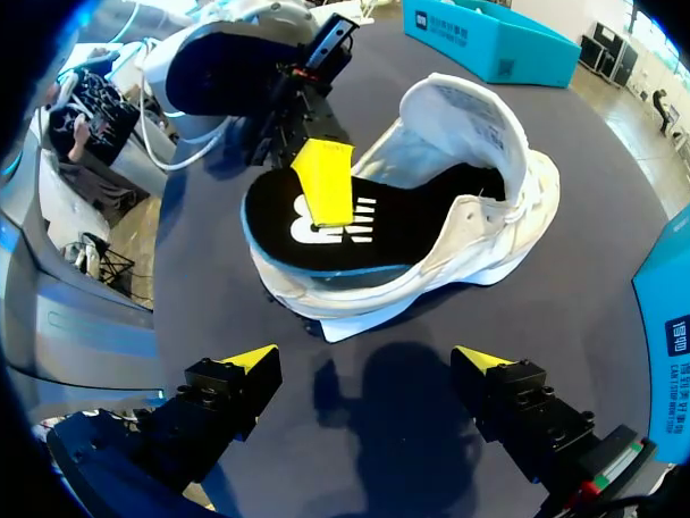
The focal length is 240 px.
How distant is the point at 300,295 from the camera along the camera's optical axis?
0.123 m

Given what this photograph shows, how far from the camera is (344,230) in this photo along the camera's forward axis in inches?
4.44

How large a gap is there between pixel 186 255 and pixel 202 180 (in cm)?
13.3

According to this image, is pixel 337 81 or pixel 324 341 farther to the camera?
pixel 337 81

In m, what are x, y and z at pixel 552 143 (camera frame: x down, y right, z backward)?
(-0.180, 0.308, -0.227)

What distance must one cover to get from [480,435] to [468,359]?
14.5 centimetres

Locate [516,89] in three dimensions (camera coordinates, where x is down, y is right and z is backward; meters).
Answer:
(-0.335, 0.320, -0.281)

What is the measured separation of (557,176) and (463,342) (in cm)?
18.2

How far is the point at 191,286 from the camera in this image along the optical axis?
0.258 m

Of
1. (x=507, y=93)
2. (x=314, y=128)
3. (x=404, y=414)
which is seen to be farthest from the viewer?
(x=507, y=93)

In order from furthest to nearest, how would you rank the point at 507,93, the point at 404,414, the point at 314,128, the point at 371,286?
the point at 507,93
the point at 404,414
the point at 371,286
the point at 314,128

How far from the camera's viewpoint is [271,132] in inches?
5.55

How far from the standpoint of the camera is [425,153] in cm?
13.5

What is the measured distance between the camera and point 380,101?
1.009ft

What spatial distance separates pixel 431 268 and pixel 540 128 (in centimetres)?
35.9

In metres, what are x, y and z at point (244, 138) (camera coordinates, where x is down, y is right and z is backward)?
(-0.096, -0.082, -0.161)

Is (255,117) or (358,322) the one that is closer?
(255,117)

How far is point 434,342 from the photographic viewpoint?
184 millimetres

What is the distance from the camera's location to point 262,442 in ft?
0.586

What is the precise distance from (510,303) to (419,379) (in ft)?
0.357

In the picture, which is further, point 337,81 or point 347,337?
point 337,81

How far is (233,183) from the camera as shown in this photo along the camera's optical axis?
30.3 cm

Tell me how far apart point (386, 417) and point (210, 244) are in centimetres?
27.7
